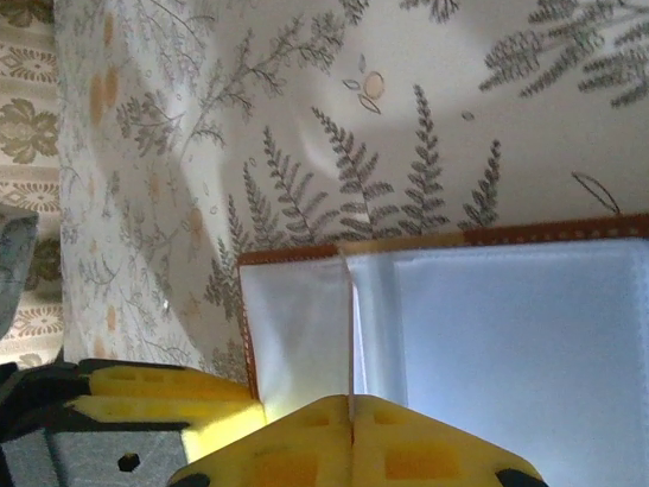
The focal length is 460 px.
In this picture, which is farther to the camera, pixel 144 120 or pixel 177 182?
pixel 144 120

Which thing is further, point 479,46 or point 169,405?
point 169,405

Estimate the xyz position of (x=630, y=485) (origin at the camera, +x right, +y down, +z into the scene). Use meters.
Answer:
(0.057, 0.045, 0.083)

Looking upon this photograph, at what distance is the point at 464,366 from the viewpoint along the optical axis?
0.357 feet

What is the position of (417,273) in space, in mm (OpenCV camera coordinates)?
(24, 8, 119)

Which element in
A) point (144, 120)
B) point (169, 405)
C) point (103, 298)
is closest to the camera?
point (169, 405)

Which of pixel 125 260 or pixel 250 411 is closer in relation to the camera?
pixel 250 411

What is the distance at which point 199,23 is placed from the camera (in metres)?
0.213

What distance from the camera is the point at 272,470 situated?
7.3 centimetres

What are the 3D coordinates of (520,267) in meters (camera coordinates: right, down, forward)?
(0.042, 0.005, 0.097)

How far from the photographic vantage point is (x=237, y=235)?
195mm

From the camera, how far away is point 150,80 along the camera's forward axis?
26.4 centimetres

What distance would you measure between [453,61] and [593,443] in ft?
0.290

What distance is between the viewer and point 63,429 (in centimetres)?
13.1

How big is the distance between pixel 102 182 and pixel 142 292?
0.110 metres

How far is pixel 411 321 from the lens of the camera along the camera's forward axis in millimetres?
121

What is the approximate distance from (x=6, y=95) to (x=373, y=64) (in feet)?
1.704

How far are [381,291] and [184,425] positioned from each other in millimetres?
74

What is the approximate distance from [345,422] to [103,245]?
0.326 meters

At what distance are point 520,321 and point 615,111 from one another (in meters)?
0.045

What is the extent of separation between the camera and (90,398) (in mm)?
153

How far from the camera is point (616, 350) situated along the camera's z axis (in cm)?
8.3

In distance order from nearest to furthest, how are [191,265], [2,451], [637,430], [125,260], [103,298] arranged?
[637,430], [2,451], [191,265], [125,260], [103,298]
